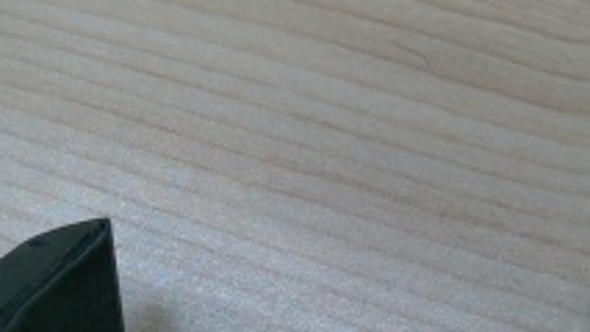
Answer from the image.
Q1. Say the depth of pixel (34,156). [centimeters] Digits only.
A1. 12.0

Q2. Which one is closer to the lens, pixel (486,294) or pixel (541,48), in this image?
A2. pixel (486,294)

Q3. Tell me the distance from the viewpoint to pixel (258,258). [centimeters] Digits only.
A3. 10.5

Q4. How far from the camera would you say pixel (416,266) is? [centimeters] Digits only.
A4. 10.2

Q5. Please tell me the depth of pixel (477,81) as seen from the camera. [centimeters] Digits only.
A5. 12.1

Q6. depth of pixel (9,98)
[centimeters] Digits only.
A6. 12.7

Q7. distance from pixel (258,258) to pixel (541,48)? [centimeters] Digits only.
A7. 7.3

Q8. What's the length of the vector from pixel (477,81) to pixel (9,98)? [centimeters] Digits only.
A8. 9.5

